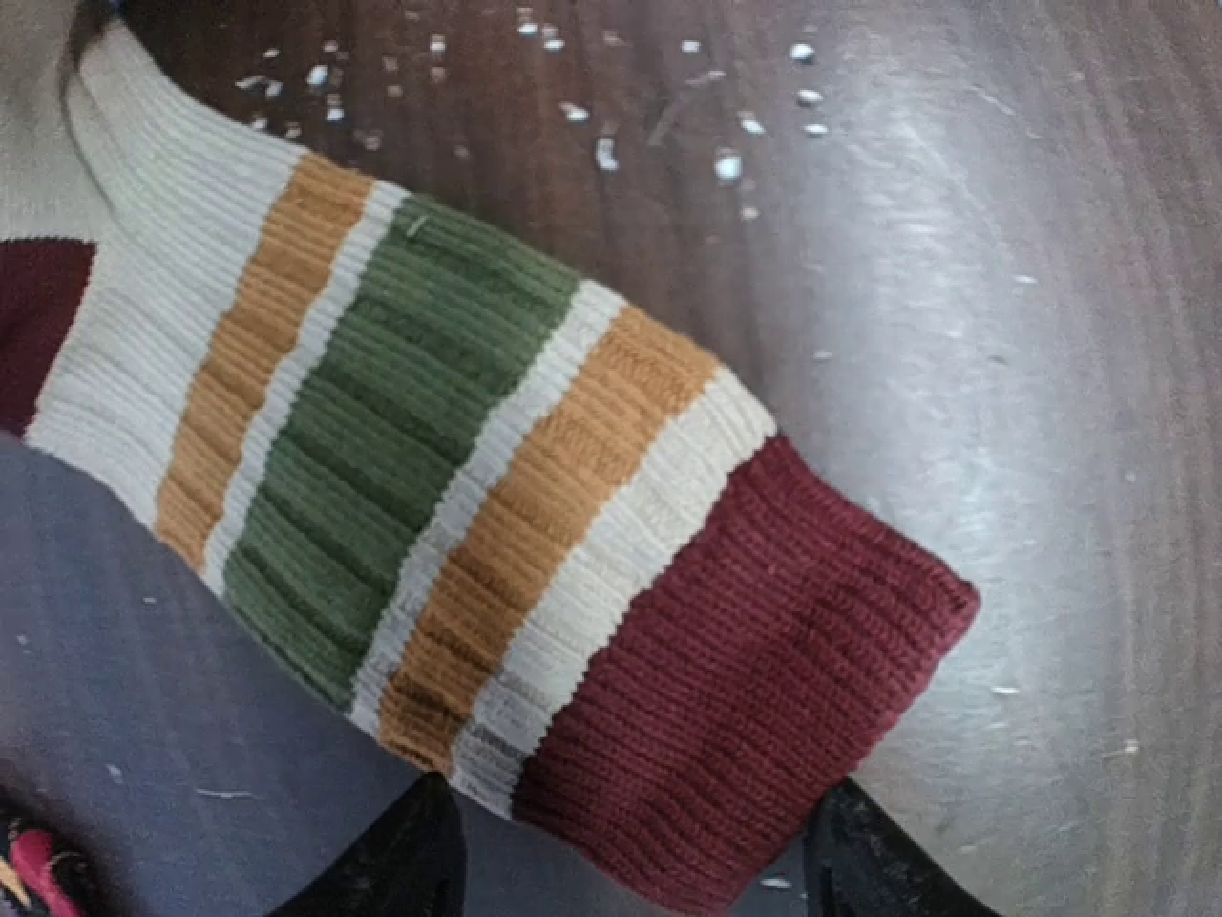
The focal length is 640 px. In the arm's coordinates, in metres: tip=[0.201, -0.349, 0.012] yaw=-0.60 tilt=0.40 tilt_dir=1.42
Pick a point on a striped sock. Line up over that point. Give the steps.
Striped sock: at (489, 505)
Going straight down, the gripper lands at: (634, 811)
Error right in the image: about -0.021 m
Error up in the image: about 0.049 m
Image right, in the arm's axes = (cos(yaw), sin(yaw)) = (cos(-0.60), sin(-0.60)) = (0.825, -0.565)
Image up, in the arm's axes = (-sin(yaw), cos(yaw)) = (0.565, 0.825)
Move = error right * image right + error up * image up = -0.021 * (0.825, -0.565) + 0.049 * (0.565, 0.825) = (0.010, 0.052) m
New position = tip + move = (0.201, -0.349) + (0.010, 0.052) = (0.211, -0.297) m
Distance to move = sqrt(0.010^2 + 0.052^2) = 0.053 m
Lined up to begin with (within 0.02 m)? 0.053 >= 0.02, so no
